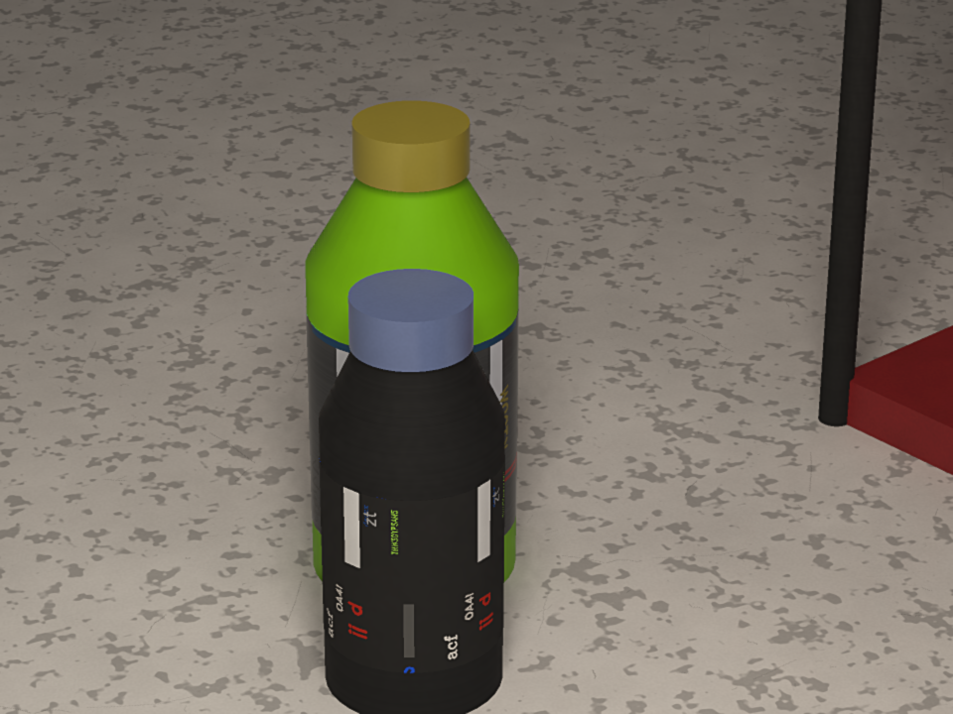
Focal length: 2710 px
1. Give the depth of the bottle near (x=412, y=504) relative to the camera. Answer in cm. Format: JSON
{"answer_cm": 64.6}
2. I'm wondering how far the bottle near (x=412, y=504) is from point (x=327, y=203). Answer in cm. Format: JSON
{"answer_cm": 33.4}
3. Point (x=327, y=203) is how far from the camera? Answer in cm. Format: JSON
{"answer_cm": 96.5}
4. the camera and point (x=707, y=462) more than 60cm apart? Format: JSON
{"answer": true}
